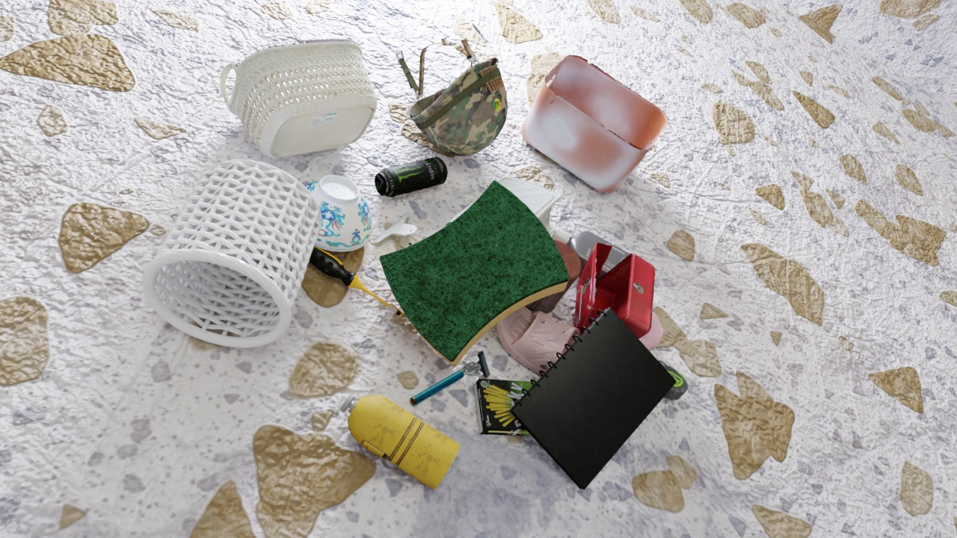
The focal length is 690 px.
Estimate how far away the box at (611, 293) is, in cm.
118.8
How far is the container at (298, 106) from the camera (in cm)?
119.0
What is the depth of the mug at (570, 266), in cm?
119.5
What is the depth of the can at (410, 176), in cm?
125.2
